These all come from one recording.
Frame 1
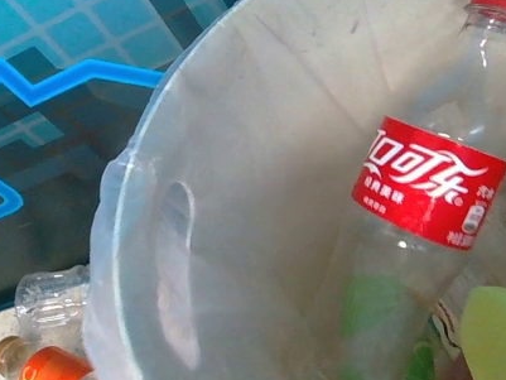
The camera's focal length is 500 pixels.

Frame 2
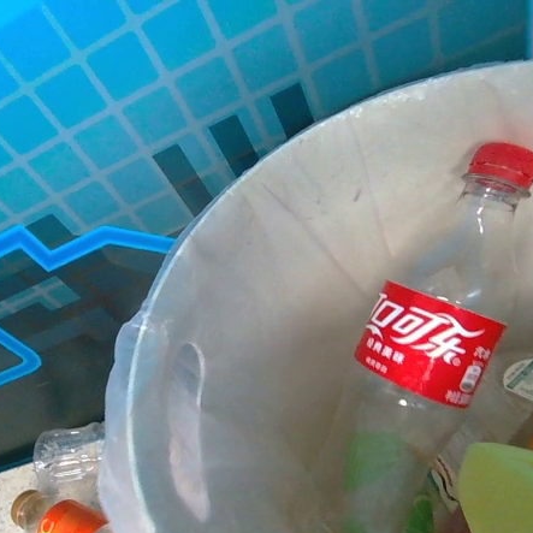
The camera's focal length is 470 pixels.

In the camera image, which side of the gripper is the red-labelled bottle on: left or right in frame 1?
right
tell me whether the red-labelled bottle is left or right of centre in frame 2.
right
